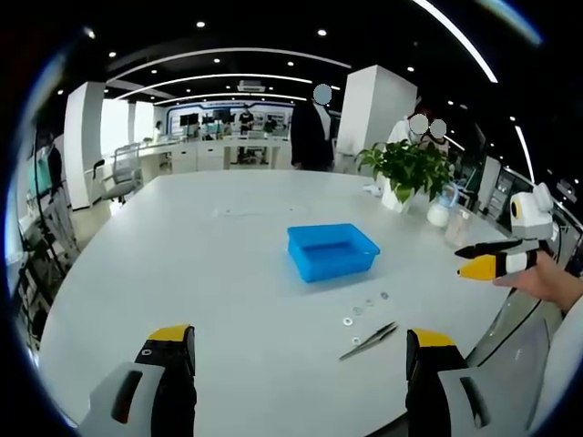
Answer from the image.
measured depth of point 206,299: 28.3 centimeters.
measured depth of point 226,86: 377.3 centimeters.
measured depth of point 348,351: 23.5 centimeters.
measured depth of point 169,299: 26.5 centimeters.
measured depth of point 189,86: 323.5 centimeters.
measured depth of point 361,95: 243.8 centimeters.
